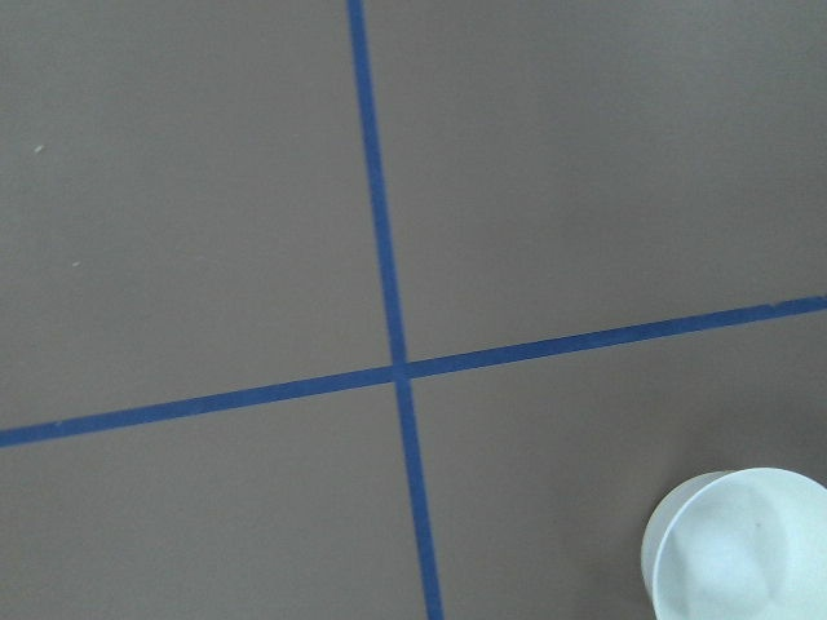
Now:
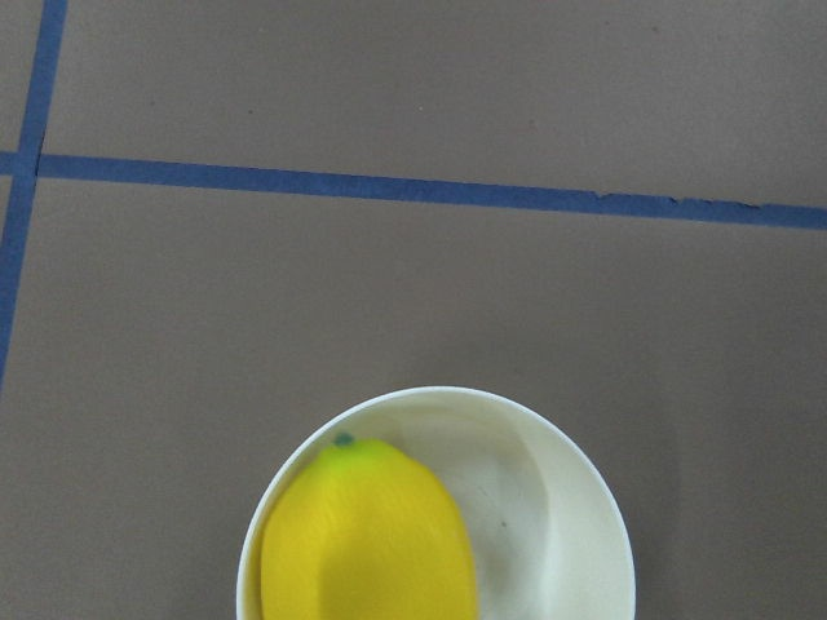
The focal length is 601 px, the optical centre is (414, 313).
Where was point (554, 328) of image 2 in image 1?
[761, 401]
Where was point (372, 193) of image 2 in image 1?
[626, 338]
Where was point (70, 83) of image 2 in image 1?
[410, 309]
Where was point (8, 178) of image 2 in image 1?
[392, 384]
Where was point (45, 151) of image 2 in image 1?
[409, 360]
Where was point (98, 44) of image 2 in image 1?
[420, 277]
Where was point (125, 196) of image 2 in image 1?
[470, 378]
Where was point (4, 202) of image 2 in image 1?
[394, 399]
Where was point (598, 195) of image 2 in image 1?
[771, 306]
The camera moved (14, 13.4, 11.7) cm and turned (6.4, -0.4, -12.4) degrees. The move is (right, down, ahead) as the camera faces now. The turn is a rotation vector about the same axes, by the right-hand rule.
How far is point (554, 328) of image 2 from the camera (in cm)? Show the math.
In image 1: (761, 401)
Lens distortion: small
Corrected for the turn = (761, 401) rotated by (-6.4, 0.4, 12.4) degrees = (742, 547)
Parallax in y = 547 - 328 = 219 px
Pixels from centre = 547 - 313 = 234 px
Depth = (focal length * move down - pixels from centre * move ahead) / parallax = (601 * 13.4 - 234 * 11.7) / 219 = (8053.4 - 2737.8) / 219 = 5315.6 / 219 = 24.3 cm
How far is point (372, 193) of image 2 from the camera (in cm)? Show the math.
In image 1: (626, 338)
Lens distortion: small
Corrected for the turn = (626, 338) rotated by (-6.4, 0.4, 12.4) degrees = (616, 452)
Parallax in y = 452 - 193 = 259 px
Pixels from centre = 452 - 313 = 139 px
Depth = (focal length * move down - pixels from centre * move ahead) / parallax = (601 * 13.4 - 139 * 11.7) / 259 = (8053.4 - 1626.3) / 259 = 6427.1 / 259 = 24.8 cm
